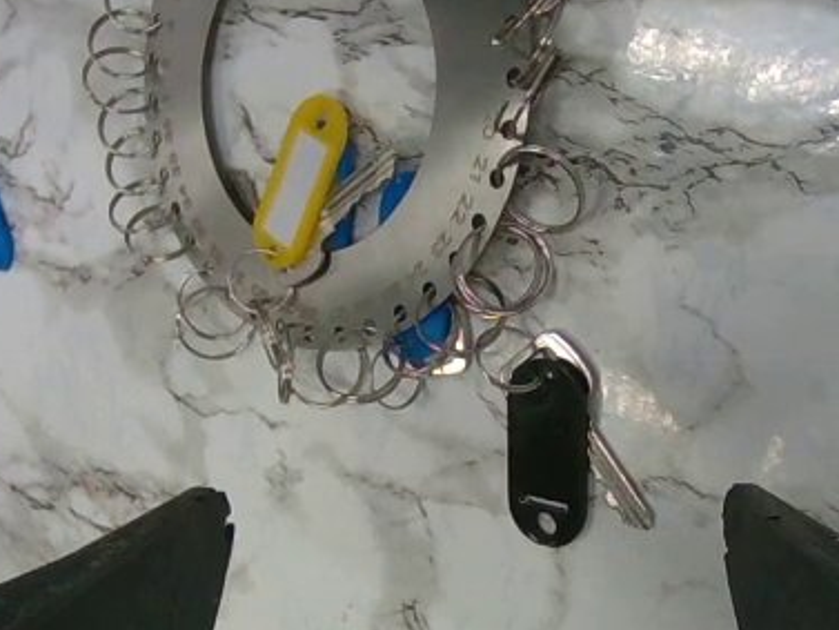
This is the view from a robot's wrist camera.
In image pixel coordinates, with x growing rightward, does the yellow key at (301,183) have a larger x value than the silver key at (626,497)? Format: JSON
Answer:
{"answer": "no"}
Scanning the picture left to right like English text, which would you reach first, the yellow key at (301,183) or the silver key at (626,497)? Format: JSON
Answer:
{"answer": "the yellow key"}
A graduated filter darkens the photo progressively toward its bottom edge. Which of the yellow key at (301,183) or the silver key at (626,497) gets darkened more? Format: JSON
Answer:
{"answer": "the silver key"}
